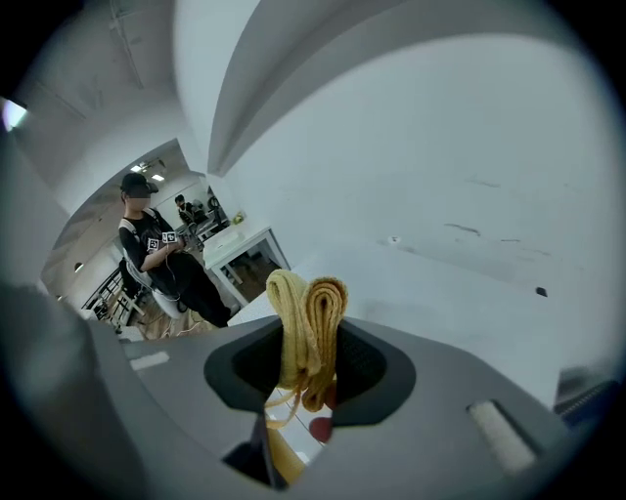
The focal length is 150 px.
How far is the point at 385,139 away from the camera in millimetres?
252

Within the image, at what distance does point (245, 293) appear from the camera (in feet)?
5.838

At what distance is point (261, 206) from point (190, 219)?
14.003ft

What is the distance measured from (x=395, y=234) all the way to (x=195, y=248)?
17.082ft

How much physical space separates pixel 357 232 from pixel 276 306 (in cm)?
43.3

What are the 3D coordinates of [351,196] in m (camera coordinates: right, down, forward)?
(0.112, -0.146, 0.416)

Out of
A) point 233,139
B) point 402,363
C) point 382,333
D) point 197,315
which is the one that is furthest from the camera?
point 197,315

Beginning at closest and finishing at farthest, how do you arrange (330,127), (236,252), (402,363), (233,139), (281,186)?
(402,363)
(330,127)
(281,186)
(233,139)
(236,252)

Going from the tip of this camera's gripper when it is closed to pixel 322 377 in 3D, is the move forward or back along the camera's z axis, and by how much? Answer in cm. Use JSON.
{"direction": "back", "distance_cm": 2.9}

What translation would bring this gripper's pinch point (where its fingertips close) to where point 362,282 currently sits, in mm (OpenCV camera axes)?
(80, 2, 106)

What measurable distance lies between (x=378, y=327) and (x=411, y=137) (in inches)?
12.90

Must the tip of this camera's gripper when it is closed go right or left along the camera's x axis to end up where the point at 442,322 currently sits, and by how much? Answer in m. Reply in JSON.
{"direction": "right", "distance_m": 0.151}

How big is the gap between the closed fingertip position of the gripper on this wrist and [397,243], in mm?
282

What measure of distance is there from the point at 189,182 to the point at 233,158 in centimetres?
508.7

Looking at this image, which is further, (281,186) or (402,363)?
(281,186)

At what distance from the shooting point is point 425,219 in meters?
0.283

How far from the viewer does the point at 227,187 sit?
1.782m

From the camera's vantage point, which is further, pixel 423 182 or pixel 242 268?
pixel 242 268

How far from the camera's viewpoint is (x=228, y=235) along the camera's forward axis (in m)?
1.268

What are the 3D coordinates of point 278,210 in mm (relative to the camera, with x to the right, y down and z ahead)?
(-219, -222, 890)

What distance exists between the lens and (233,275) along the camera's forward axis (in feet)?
6.292

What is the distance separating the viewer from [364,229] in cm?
45.0

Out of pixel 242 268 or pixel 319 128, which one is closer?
pixel 319 128

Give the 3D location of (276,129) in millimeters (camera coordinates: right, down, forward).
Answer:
(-144, -454, 477)

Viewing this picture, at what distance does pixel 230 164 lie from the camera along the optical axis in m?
1.151

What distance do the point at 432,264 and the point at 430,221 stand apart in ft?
0.475

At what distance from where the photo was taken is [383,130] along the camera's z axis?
0.243m
